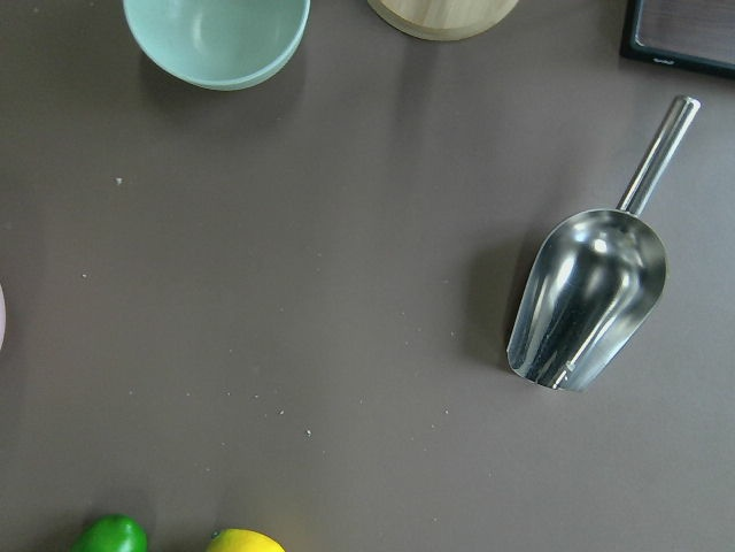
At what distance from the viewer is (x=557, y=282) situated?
1.374 ft

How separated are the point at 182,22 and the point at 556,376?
41.0cm

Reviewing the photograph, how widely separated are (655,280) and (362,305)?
226mm

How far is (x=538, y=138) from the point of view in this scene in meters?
0.444

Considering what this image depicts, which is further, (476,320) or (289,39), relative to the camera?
(476,320)

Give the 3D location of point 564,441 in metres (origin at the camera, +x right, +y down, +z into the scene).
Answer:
(0.162, 0.138, 0.439)

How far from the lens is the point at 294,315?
1.430 feet

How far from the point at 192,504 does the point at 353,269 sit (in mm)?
230

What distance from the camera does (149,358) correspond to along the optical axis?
0.432 m

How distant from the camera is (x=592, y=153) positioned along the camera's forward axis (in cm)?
44.5

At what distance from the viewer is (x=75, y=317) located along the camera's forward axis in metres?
0.432

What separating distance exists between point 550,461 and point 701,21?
15.33 inches

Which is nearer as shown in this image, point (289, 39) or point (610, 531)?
point (289, 39)

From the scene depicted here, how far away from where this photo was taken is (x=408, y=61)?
0.444 metres

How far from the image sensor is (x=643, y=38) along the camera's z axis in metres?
0.442

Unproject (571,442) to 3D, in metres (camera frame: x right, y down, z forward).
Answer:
(0.167, 0.139, 0.439)

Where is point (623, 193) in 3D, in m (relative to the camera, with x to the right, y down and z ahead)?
(0.213, -0.067, 0.445)

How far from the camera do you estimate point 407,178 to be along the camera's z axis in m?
0.441

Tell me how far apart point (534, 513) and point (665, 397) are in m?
0.146

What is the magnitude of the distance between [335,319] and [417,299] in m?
0.069

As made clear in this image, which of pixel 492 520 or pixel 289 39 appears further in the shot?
pixel 492 520
